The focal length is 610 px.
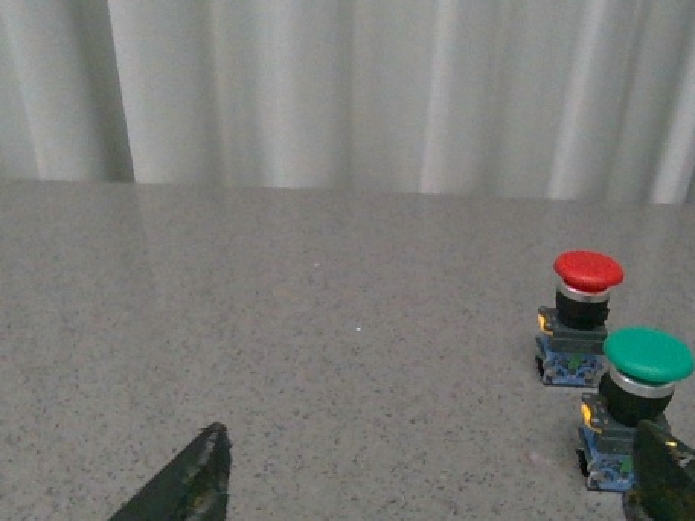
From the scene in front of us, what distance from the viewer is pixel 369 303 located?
0.450 metres

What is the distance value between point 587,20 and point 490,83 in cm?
10.5

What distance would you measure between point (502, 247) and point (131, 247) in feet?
1.070

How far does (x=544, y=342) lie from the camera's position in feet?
1.183

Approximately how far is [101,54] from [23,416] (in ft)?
1.475

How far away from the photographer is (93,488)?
0.284 metres

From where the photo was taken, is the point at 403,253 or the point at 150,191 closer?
the point at 403,253

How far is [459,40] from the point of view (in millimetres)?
601

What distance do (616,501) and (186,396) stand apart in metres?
0.235

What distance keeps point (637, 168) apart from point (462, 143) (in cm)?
20.3

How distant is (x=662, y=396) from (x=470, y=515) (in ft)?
0.331

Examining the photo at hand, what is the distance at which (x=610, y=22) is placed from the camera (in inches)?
23.14

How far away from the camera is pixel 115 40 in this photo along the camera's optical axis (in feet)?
2.014

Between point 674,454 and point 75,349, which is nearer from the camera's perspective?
point 674,454

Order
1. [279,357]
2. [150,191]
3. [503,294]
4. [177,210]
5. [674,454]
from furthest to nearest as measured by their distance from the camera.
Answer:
[150,191]
[177,210]
[503,294]
[279,357]
[674,454]

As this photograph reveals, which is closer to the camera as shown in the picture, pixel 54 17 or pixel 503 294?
pixel 503 294

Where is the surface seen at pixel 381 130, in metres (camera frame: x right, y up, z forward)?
(0.038, 0.141, 0.672)

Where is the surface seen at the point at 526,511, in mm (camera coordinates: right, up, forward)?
(84, -117, 273)

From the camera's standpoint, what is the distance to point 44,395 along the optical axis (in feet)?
1.139

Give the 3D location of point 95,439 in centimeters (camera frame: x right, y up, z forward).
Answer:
(-13.2, -9.4, 31.5)

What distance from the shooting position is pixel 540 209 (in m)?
0.637

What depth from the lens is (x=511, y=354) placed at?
15.41 inches

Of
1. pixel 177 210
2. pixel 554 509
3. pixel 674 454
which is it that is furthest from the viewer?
pixel 177 210
